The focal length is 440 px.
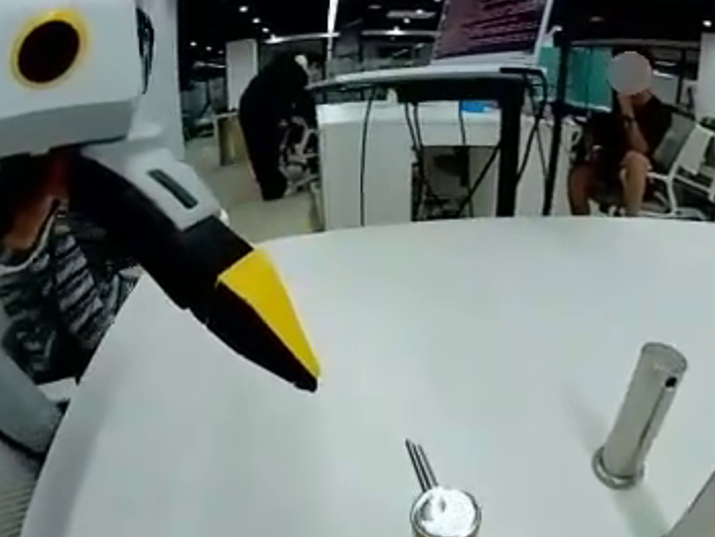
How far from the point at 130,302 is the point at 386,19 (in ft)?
18.627

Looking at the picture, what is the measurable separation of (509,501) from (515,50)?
0.535 metres

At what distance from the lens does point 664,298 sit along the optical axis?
0.294 metres

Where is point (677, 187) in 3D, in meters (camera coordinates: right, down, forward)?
(2.383, -0.775, 2.659)

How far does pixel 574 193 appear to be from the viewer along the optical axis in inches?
78.12

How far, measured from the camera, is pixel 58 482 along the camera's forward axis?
0.170 m

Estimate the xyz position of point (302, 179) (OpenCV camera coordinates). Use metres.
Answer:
(-0.486, -0.782, 3.703)

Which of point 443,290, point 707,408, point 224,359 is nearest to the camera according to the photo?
point 707,408

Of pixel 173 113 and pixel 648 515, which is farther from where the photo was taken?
pixel 173 113

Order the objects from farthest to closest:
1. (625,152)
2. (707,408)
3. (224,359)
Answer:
(625,152) > (224,359) > (707,408)

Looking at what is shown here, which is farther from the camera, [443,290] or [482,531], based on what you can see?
[443,290]

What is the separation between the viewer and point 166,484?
0.170 meters

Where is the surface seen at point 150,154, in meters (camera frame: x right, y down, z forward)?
(-0.084, -0.050, 0.159)

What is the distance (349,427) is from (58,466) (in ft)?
0.555

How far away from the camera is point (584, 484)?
0.148m

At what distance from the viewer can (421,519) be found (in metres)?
0.076

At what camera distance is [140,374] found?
25.2 centimetres

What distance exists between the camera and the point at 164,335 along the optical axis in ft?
0.967

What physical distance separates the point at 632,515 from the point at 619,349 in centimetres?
13.0

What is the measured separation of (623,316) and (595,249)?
0.137 metres

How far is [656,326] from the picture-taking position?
25.6cm

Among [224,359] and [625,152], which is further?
[625,152]

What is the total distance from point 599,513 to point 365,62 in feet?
18.438
